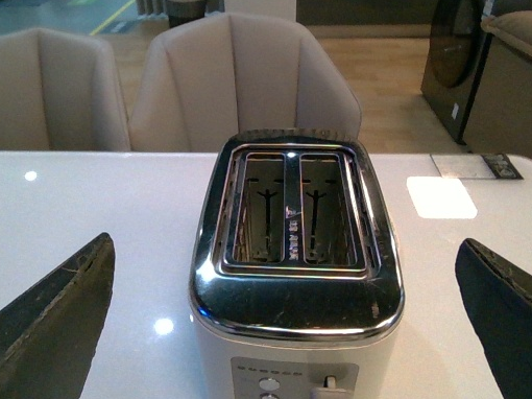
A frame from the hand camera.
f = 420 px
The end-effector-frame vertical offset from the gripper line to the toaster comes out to 14.8 centimetres down.
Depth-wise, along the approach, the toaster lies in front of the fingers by 11.5 centimetres.
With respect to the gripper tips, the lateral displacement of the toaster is 2.3 centimetres right.
